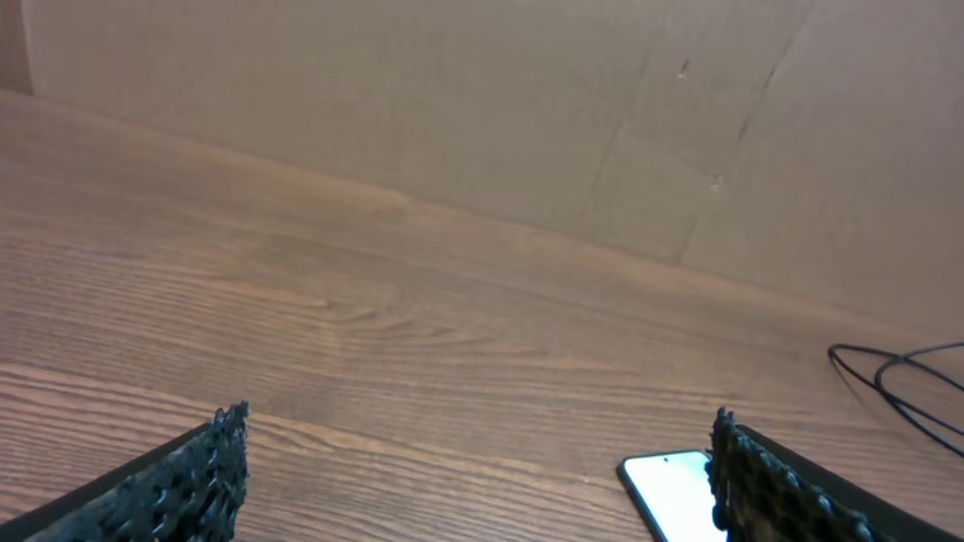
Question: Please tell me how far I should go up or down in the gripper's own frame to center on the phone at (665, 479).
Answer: It's 18.9 cm down in the gripper's frame.

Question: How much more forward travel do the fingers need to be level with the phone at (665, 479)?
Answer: Close to 15.6 cm.

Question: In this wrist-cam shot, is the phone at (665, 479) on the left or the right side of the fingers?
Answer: Right, that's it.

